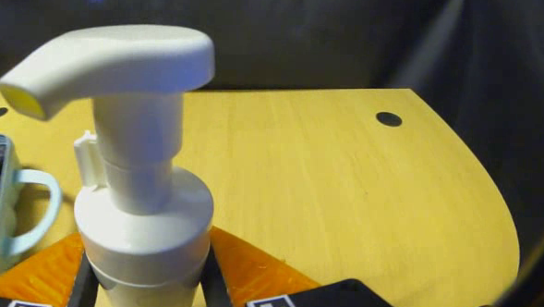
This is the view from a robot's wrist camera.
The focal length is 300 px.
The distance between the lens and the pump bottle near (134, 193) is 7.6 cm.
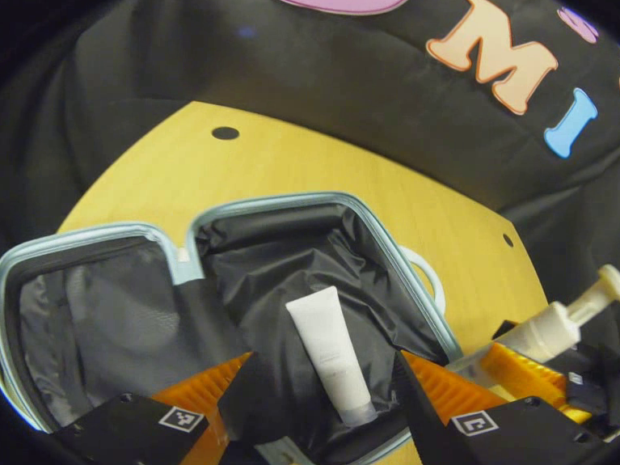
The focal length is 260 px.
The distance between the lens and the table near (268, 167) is 43.6 cm.
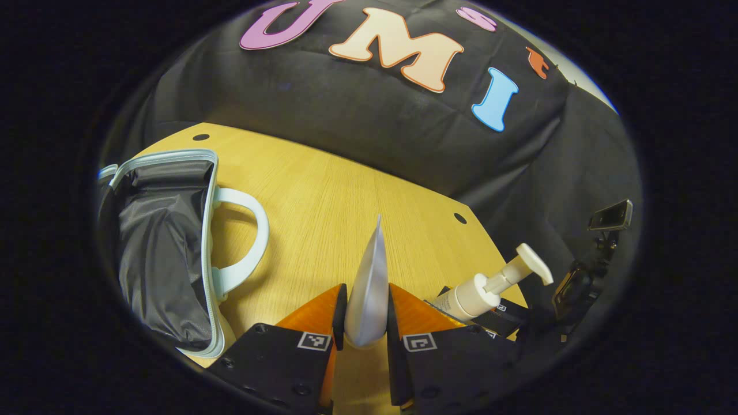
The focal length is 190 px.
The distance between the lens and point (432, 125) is 47.4 cm.
